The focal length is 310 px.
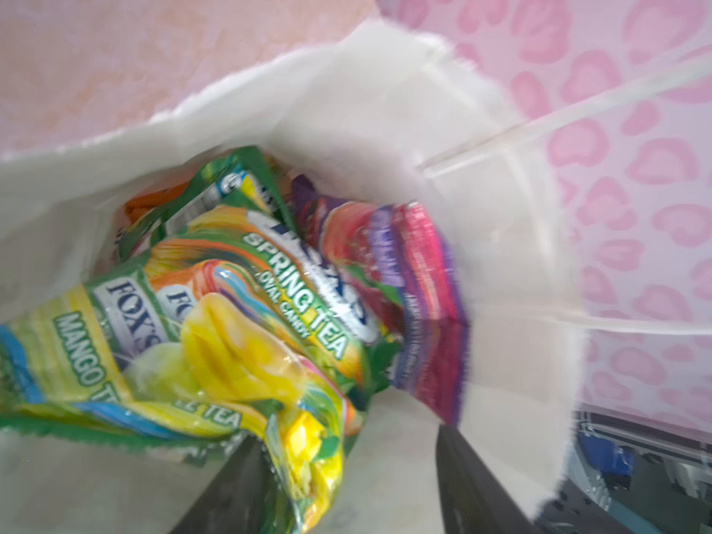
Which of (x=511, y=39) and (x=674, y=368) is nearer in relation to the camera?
(x=511, y=39)

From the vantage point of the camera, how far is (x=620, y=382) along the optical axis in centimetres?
56.8

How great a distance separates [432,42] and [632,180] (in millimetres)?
466

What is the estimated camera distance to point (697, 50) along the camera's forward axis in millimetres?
323

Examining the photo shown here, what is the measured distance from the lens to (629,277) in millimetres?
476

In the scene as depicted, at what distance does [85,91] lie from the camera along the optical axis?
27.1cm

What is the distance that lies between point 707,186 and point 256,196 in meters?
0.507

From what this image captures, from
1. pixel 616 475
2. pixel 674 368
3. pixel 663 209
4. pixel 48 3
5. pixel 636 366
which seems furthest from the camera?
pixel 616 475

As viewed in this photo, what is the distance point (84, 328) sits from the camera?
0.121m

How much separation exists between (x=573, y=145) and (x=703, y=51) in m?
0.137

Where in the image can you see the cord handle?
(642, 89)

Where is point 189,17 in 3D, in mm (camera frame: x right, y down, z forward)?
(-173, -242, 321)

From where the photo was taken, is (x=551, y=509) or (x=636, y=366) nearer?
(x=551, y=509)

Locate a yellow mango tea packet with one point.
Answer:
[206, 353]

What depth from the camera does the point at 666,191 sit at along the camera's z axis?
0.397 meters

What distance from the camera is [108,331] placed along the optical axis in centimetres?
12.2

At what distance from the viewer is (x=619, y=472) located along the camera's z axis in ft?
2.320

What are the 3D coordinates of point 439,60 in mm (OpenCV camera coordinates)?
(28, -64, 104)

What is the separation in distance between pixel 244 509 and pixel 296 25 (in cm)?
46.0
